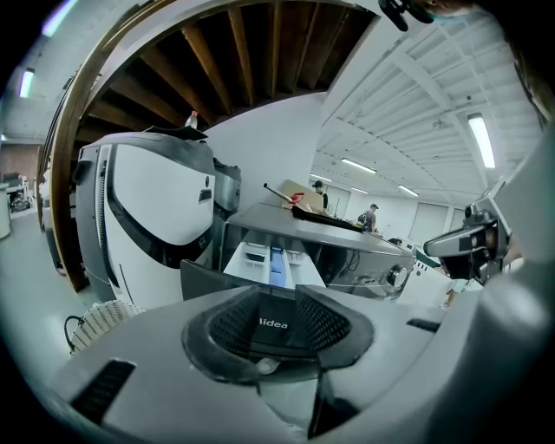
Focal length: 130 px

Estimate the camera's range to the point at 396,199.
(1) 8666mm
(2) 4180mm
2
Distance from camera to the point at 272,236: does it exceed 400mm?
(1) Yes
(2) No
2
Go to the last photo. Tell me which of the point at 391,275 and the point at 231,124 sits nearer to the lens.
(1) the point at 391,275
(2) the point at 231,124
1
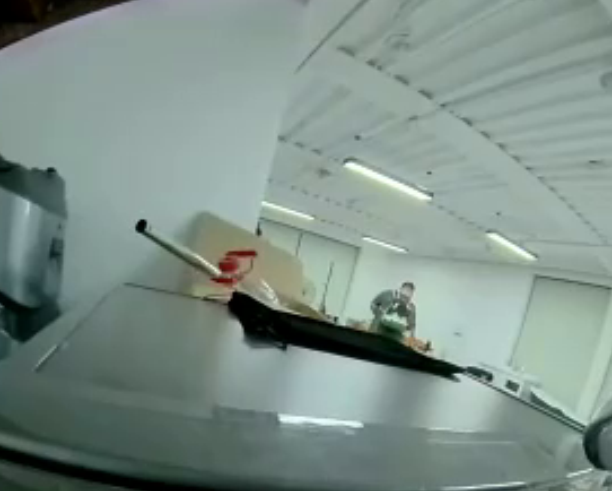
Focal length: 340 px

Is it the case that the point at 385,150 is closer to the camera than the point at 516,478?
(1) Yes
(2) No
2
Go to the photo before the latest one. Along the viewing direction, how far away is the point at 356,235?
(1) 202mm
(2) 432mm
2
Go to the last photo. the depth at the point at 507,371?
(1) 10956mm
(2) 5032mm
2
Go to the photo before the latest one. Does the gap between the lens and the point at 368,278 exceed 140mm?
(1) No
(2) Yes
2
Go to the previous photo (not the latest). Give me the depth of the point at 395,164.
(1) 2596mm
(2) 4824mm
1
